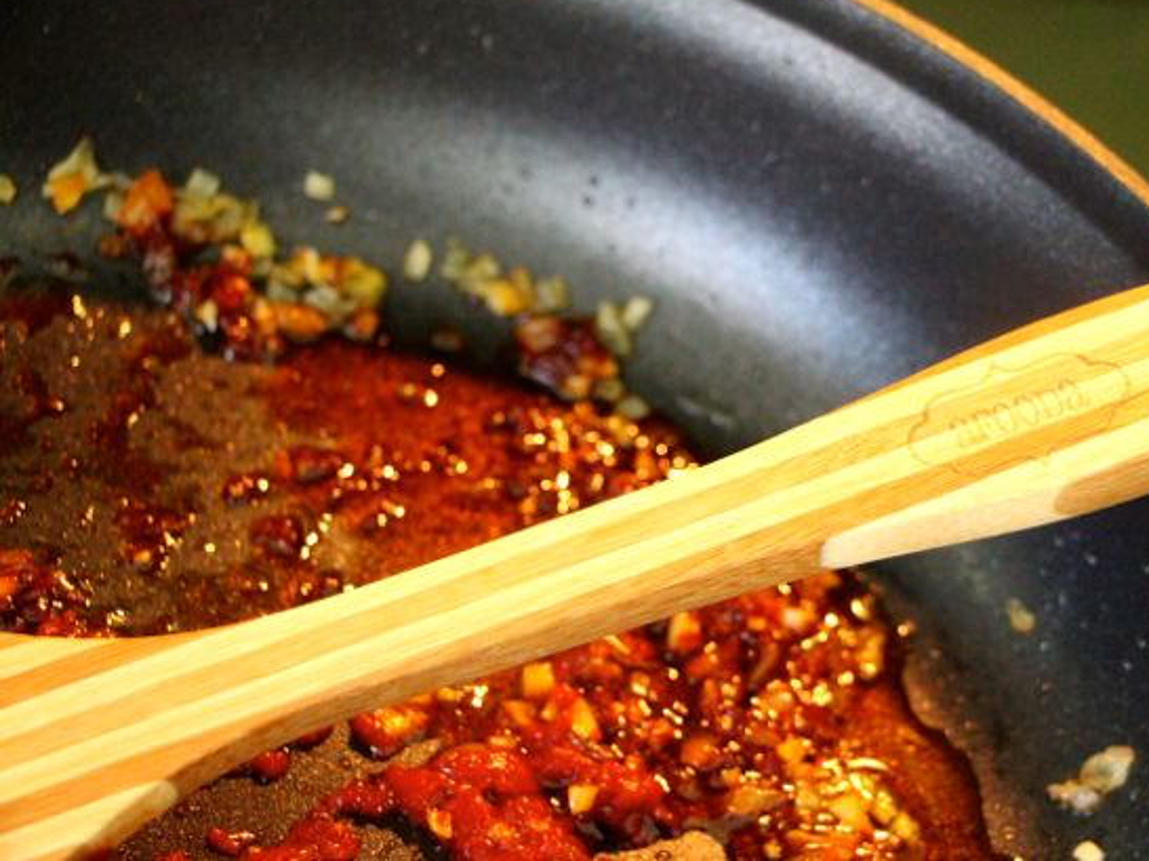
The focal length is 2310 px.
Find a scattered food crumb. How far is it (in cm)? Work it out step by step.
Position in the image: (1095, 779)
Edge pixels: (1057, 803), (1133, 750)
Size in pixels = sqrt((1133 - 1057)^2 + (803 - 750)^2) = 93 px
Real size ≈ 1.2 cm
Depth = focal length * real size / size in pixels = 2310 * 1.2 / 93 = 29.8 cm
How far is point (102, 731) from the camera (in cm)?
24.6
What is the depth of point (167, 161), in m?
0.341
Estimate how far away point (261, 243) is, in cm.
33.9
